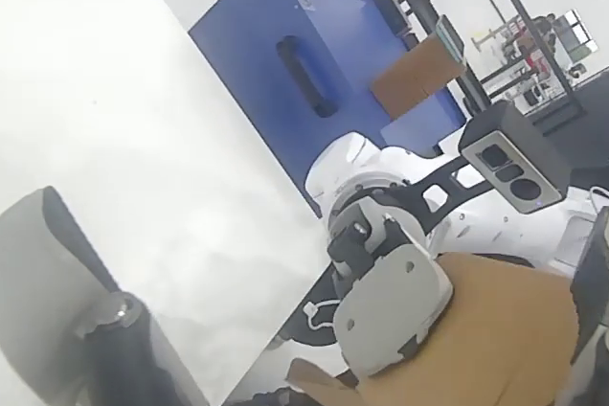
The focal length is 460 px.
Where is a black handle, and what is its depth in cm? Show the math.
Position in the image: (289, 48)
Edges: (283, 37), (328, 117)
Size in pixels = √((328 − 283)² + (117 − 37)²) = 92 px
Actual size ≈ 14.2 cm
Depth = focal length × actual size / size in pixels = 460 × 14.2 / 92 = 71.0 cm
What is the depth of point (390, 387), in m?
0.188
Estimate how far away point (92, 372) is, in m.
0.072
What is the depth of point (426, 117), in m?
1.004
